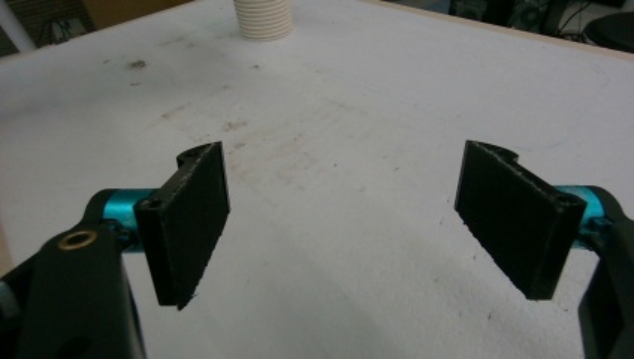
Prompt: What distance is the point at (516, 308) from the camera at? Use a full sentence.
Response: The distance between the lens and the point at (516, 308) is 158 millimetres.

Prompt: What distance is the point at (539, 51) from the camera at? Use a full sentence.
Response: The distance between the lens and the point at (539, 51) is 344 millimetres.

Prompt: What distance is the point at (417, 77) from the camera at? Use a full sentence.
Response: The distance between the lens and the point at (417, 77) is 325 millimetres.

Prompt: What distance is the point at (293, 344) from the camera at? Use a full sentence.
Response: The distance between the lens and the point at (293, 344) is 155 millimetres.

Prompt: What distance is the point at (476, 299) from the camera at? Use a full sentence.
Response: The distance between the lens and the point at (476, 299) is 163 millimetres.

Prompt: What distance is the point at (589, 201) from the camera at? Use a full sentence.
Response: The distance between the lens and the point at (589, 201) is 81 millimetres.

